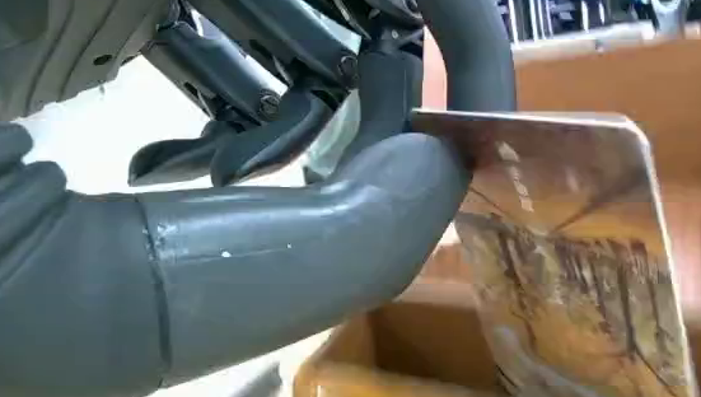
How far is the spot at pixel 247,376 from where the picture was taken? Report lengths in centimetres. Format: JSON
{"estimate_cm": 25.8}

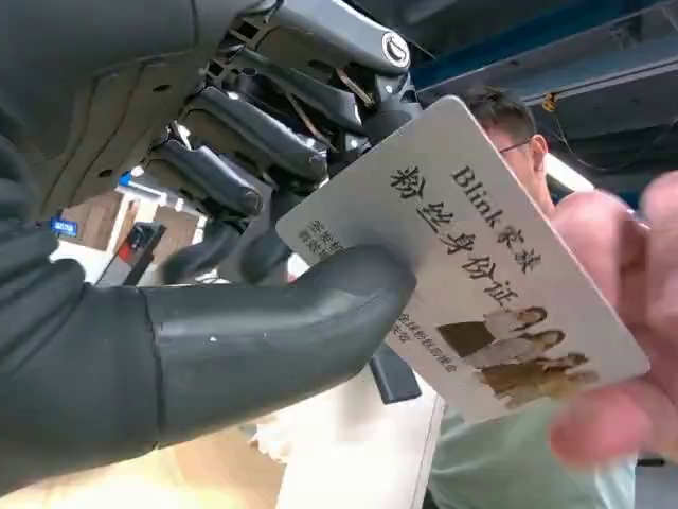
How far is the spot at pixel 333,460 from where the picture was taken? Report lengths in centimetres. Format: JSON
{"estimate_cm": 53.1}

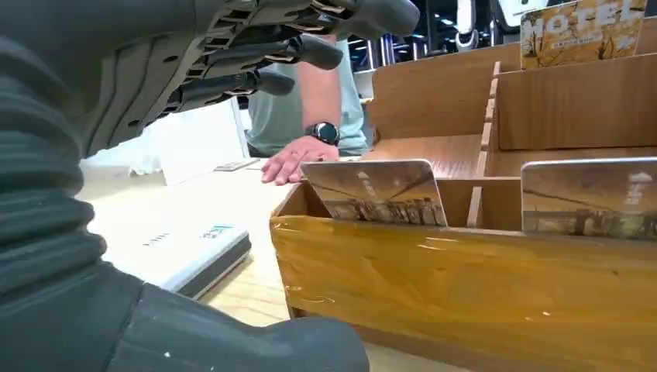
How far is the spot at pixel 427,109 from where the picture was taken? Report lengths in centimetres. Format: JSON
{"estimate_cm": 27.3}

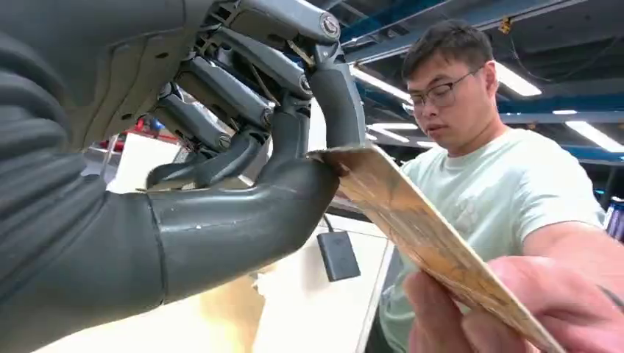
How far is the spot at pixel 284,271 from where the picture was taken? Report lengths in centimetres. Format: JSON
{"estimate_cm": 48.7}

